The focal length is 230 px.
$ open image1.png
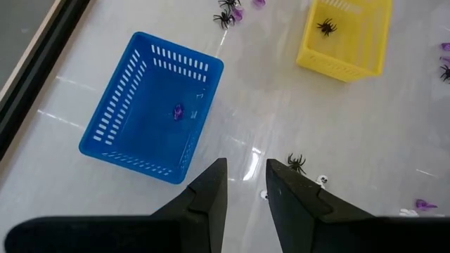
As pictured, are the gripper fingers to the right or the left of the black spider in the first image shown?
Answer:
Left
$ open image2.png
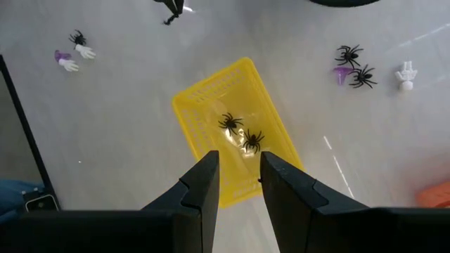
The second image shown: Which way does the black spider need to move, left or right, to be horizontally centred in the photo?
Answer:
Left
